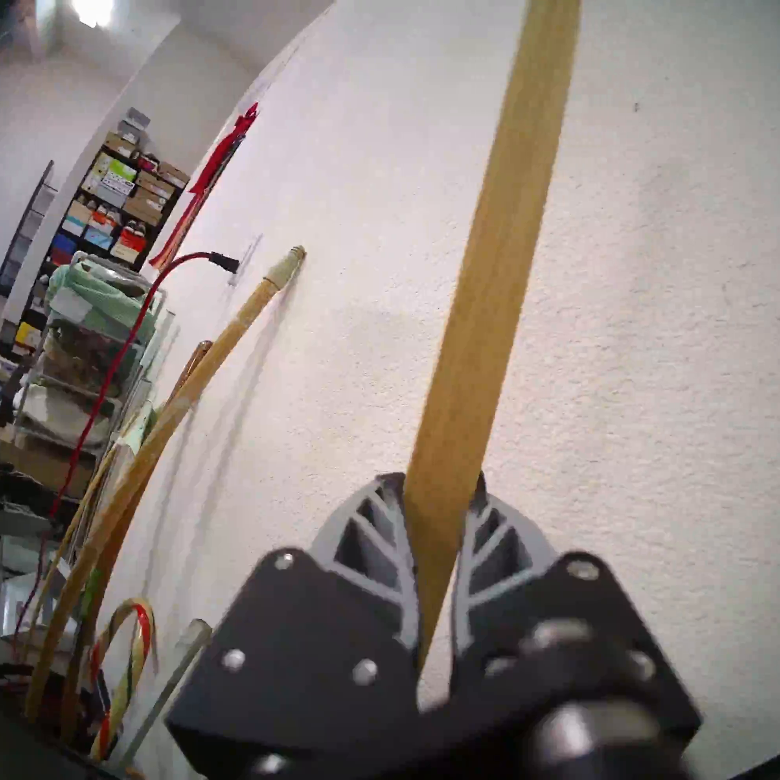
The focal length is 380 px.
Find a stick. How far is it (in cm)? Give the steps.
Pixel: (459, 410)
Edge pixels: (448, 318), (514, 335)
Size in the image = sqrt((514 - 448)**2 + (335 - 318)**2) = 68 px
Actual size ~ 1.9 cm
Depth = focal length * actual size / size in the image = 380 * 1.9 / 68 = 10.6 cm
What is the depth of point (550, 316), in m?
0.247
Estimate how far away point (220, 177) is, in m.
1.523
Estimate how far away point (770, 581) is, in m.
0.130
